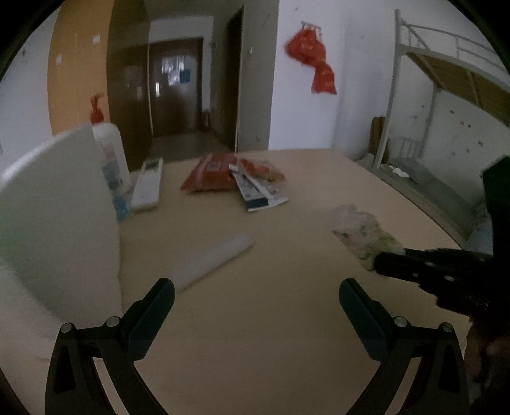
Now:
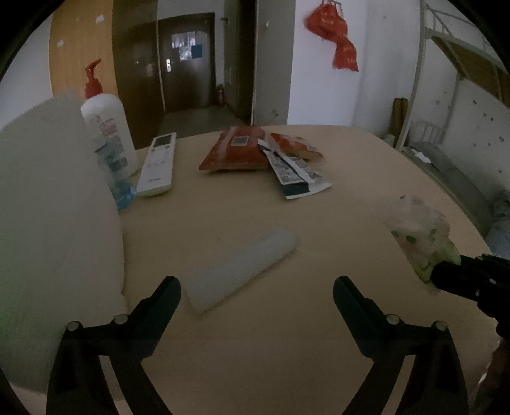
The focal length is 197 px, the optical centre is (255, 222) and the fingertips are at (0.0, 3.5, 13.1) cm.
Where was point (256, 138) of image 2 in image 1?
[227, 163]
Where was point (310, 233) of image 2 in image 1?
[265, 236]
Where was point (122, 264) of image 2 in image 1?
[118, 263]
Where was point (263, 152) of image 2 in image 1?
[232, 175]
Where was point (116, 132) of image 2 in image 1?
[114, 156]
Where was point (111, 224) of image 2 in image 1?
[111, 230]
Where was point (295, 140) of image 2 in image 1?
[260, 164]
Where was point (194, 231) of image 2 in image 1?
[175, 236]
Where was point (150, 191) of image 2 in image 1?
[141, 206]
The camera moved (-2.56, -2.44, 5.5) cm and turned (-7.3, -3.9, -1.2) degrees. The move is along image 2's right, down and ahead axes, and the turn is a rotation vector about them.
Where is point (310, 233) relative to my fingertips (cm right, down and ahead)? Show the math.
Same point in image 1: (265, 236)
Lens distortion: small
Without the rotation = (265, 236) rotated by (7.3, 3.9, 1.2) degrees = (278, 211)
Shift in x = 278 - 310 = -32 px
Pixels from centre = 278 - 255 = 23 px
Depth = (focal length * move right - pixels from centre * move ahead) / shift = (197 * (-2.56) - 23 * 5.5) / (-32) = (-504.32 - 126.5) / (-32) = -630.82 / (-32) = 19.7 cm
Right of the camera: about 5.7 cm
Down from the camera: about 1.1 cm
Offset = (right, down, depth) - fingertips = (5.7, 1.1, 19.7) - (0.0, 3.5, 13.1) = (5.7, -2.4, 6.6) cm
Would the fingertips close on that exact spot? no
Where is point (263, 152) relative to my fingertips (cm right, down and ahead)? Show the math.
Same point in image 1: (232, 175)
Lens distortion: too large to triangulate
Estimated depth: about 25.9 cm
Right of the camera: about 1.1 cm
Down from the camera: about -9.6 cm
Offset = (right, down, depth) - fingertips = (1.1, -9.6, 25.9) - (0.0, 3.5, 13.1) = (1.1, -13.1, 12.8) cm
Would the fingertips close on that exact spot? no
